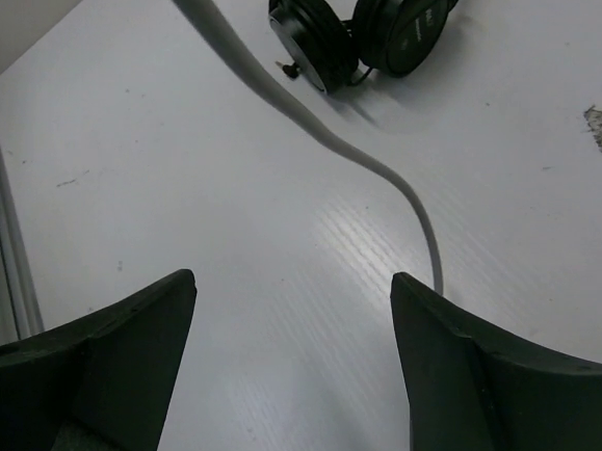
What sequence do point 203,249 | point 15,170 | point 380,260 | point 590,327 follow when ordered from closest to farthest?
point 590,327, point 380,260, point 203,249, point 15,170

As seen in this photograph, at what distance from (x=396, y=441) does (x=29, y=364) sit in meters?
0.189

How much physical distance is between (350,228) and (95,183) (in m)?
0.251

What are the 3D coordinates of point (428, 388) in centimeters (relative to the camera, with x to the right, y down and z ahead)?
(3.2, 4.1, 10.2)

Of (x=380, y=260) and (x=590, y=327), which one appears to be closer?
(x=590, y=327)

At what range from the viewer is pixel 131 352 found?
9.8 centimetres

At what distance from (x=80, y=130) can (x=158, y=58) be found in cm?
10.7

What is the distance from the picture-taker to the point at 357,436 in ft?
0.697

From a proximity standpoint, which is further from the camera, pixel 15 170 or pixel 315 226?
pixel 15 170

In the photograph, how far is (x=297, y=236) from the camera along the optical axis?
0.272m

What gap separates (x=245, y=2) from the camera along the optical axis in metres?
0.390

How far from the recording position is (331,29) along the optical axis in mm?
260

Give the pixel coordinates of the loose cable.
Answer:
(308, 117)

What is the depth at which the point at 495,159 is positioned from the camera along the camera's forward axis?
0.791 ft

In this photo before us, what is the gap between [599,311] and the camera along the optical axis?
0.193 m

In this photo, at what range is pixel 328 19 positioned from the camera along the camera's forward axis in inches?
10.18

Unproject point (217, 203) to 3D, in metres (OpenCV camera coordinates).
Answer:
(-0.063, -0.017, 0.309)

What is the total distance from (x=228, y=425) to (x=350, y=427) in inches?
2.97
